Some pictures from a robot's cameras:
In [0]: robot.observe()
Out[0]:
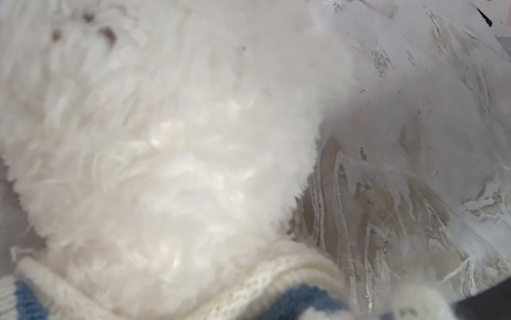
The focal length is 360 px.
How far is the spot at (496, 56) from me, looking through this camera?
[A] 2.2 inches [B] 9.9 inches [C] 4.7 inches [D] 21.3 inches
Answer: D
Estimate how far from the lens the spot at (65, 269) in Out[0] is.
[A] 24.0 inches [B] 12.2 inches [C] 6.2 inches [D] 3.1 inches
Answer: D
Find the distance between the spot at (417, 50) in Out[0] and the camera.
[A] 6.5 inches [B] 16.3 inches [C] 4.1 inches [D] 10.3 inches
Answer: B
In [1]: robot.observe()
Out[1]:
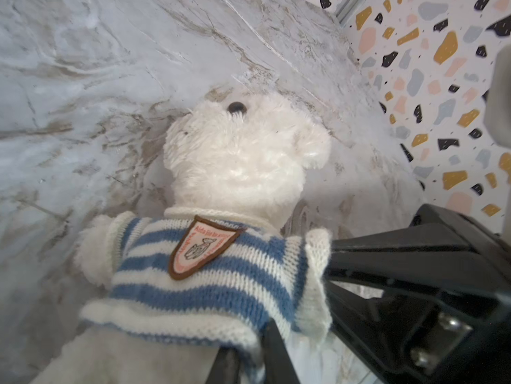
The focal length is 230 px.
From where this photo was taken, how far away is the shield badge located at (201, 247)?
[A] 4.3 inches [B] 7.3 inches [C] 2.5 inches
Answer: A
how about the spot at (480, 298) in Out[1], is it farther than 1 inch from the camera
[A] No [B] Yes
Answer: B
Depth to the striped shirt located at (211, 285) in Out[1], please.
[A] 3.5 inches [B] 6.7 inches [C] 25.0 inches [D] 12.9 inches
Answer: A
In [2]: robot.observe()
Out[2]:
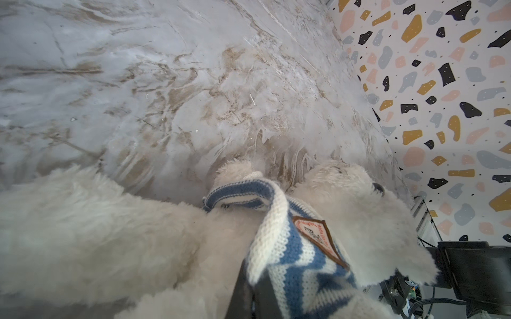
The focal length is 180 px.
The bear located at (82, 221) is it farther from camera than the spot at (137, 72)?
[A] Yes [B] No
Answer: B
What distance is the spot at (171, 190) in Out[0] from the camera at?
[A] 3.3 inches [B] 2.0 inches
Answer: A
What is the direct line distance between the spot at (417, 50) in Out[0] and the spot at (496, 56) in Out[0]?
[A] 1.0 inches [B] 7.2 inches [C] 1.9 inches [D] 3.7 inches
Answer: B
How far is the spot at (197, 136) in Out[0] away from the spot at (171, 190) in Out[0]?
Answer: 0.5 inches.
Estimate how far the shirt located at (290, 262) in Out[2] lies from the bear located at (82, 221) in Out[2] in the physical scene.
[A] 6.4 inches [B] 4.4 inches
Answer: B
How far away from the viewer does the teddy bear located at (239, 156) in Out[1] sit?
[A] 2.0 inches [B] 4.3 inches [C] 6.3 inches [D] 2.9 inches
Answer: C
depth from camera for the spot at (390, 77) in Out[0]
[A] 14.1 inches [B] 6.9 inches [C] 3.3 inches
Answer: A
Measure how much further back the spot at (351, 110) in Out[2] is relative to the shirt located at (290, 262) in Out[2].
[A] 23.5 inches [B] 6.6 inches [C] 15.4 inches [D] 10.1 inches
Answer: C
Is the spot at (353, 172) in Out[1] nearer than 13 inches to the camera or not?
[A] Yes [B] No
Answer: B
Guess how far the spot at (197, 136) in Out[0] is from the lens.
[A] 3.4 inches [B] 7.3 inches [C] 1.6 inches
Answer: A
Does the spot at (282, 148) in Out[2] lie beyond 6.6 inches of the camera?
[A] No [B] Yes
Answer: B
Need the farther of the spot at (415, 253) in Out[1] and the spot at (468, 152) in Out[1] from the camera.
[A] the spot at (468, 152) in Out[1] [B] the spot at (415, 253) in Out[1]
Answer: A
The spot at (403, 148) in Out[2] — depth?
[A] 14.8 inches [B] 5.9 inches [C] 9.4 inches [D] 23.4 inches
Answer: D
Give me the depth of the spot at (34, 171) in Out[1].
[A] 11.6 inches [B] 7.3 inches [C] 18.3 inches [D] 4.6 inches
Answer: B
